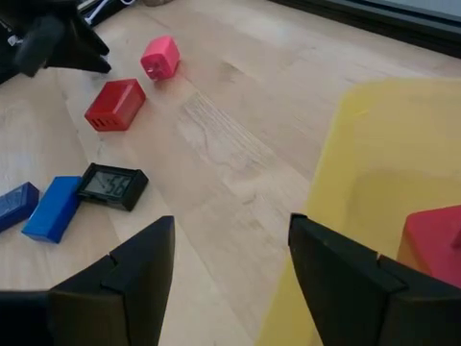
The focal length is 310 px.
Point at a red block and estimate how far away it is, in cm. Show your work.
Pixel: (119, 100)
Opposite edges: (99, 131), (134, 79)
Size in pixels = sqrt((134 - 99)^2 + (131 - 79)^2) = 63 px
Actual size: about 6.9 cm
Distance = focal length * actual size / size in pixels = 310 * 6.9 / 63 = 34.0 cm
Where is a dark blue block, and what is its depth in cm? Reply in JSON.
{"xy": [9, 210], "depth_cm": 29.3}
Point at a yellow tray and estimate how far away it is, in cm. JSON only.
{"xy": [414, 157], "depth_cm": 18.7}
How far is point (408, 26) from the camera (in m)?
0.266
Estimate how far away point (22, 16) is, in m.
0.317
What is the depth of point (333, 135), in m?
0.153
